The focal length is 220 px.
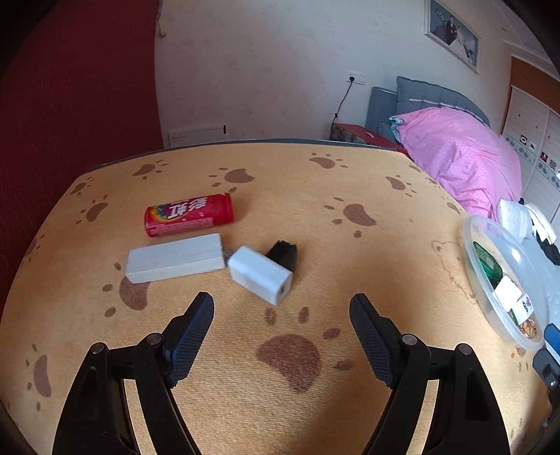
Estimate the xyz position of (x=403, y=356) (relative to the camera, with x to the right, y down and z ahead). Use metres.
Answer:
(0.047, 0.046, 0.064)

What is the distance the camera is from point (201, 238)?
0.181 metres

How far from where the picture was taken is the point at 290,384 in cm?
11.8

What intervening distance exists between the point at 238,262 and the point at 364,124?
1.772m

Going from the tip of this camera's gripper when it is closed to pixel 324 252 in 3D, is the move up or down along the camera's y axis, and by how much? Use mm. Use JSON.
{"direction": "up", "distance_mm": 21}

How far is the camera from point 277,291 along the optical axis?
14.1cm

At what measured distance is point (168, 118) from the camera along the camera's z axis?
3.750 ft

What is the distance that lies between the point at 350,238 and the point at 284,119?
55.79 inches

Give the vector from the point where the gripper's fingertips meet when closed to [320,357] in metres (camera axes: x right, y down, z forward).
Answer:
(0.028, 0.048, 0.001)

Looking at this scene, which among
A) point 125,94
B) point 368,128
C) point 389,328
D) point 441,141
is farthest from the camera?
point 368,128

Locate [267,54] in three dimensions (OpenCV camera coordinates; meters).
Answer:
(-0.080, -1.182, 1.011)

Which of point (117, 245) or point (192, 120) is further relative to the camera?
point (192, 120)

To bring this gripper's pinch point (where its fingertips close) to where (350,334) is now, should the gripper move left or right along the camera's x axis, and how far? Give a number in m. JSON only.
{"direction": "right", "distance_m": 0.053}

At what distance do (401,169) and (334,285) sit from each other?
33.2cm

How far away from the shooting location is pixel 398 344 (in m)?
0.069

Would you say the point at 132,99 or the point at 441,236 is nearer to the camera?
the point at 441,236

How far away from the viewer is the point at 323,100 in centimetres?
130.8

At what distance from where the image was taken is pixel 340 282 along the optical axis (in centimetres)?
17.8

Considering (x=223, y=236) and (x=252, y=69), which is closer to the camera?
(x=223, y=236)

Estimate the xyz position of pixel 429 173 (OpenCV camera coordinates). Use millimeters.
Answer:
(885, -386, 1020)

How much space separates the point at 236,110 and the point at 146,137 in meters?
0.644

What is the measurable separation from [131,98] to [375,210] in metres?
1.041

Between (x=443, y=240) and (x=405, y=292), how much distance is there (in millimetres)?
127

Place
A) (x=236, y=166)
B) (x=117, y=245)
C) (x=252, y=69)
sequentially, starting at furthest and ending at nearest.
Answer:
1. (x=252, y=69)
2. (x=236, y=166)
3. (x=117, y=245)

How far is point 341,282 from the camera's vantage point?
17.8 cm

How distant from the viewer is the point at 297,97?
1265mm

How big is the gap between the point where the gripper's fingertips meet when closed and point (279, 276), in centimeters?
1.6
